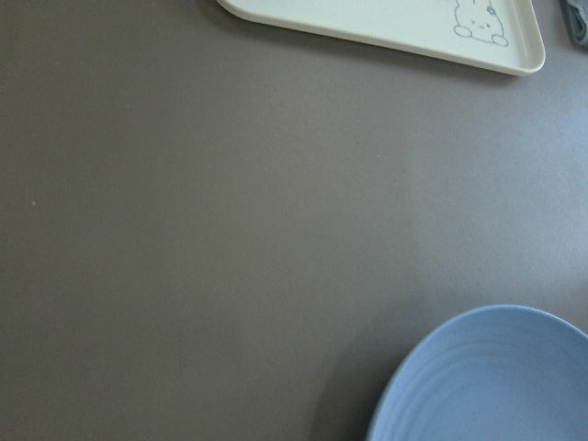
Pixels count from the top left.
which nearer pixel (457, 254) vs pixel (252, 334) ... pixel (252, 334)
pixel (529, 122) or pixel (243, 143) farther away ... pixel (529, 122)
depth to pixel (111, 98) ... 28 cm
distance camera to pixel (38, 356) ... 22 cm
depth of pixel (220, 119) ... 30 cm
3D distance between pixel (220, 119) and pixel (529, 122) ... 28 cm
